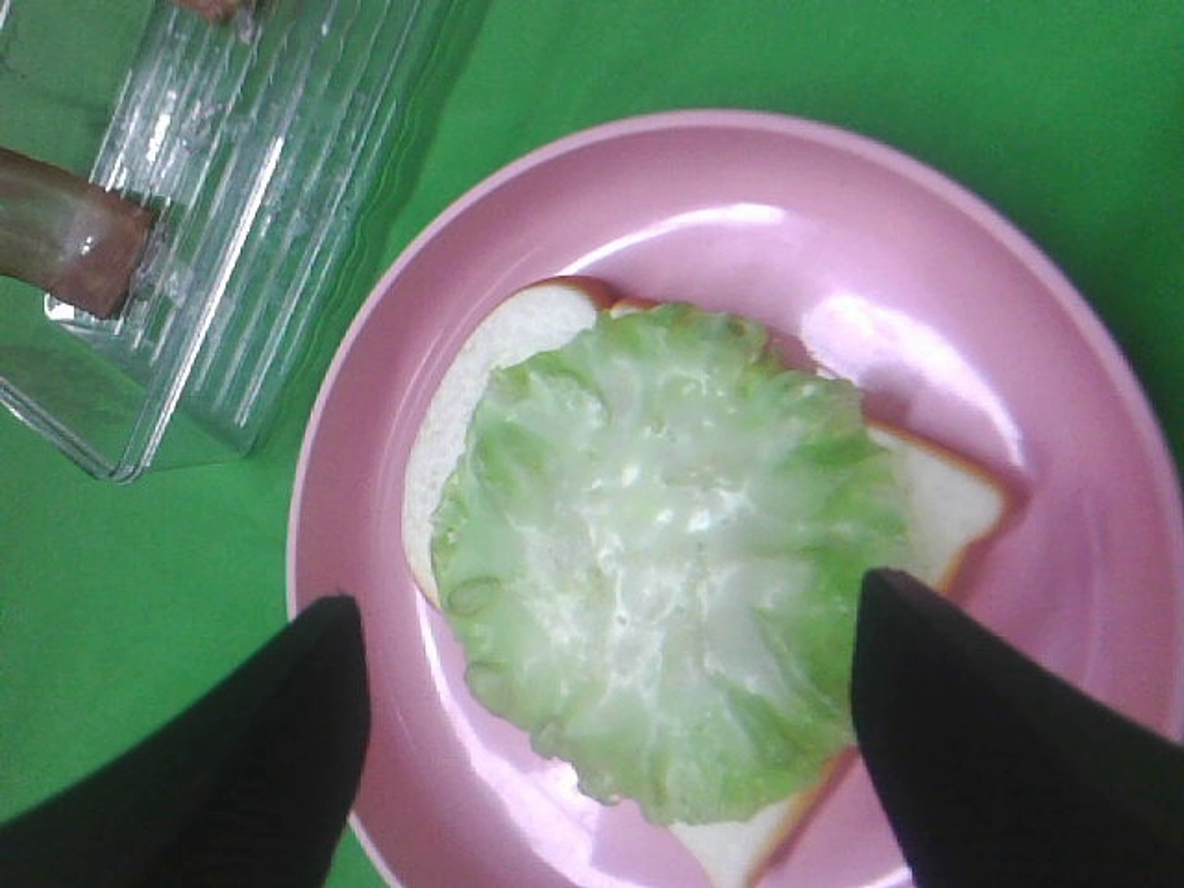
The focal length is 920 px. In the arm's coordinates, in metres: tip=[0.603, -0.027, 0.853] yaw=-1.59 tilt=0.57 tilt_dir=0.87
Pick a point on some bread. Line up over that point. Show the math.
Bread: pixel (924, 496)
Where the gripper would land: (770, 549)
Gap right in the picture ≈ 0.031 m
Gap up in the picture ≈ 0.014 m
Picture right, in the arm's axes = (cos(yaw), sin(yaw)) = (cos(-1.59), sin(-1.59)) = (-0.019, -1.000)
Picture up, in the arm's axes = (-sin(yaw), cos(yaw)) = (1.000, -0.019)
Move = gap right × picture right + gap up × picture up = 0.031 × (-0.019, -1.000) + 0.014 × (1.000, -0.019) = (0.013, -0.031) m
Target = tip + move = (0.603, -0.027) + (0.013, -0.031) = (0.616, -0.058) m
Length of the move = √(0.013² + (-0.031)²) = 0.034 m
Already lined up (within 0.02 m)? 0.034 ≥ 0.02, so no
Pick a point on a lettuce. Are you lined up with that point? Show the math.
Lettuce: pixel (674, 550)
Where the gripper would land: (770, 549)
Gap right in the picture ≈ -0.023 m
Gap up in the picture ≈ -0.001 m
Picture right, in the arm's axes = (cos(yaw), sin(yaw)) = (cos(-1.59), sin(-1.59)) = (-0.019, -1.000)
Picture up, in the arm's axes = (-sin(yaw), cos(yaw)) = (1.000, -0.019)
Move = gap right × picture right + gap up × picture up = -0.023 × (-0.019, -1.000) + (-0.001) × (1.000, -0.019) = (-0.001, 0.023) m
Target = tip + move = (0.603, -0.027) + (-0.001, 0.023) = (0.602, -0.004) m
Length of the move = √((-0.001)² + 0.023²) = 0.023 m
Lined up (within 0.02 m)? 0.023 ≥ 0.02, so no
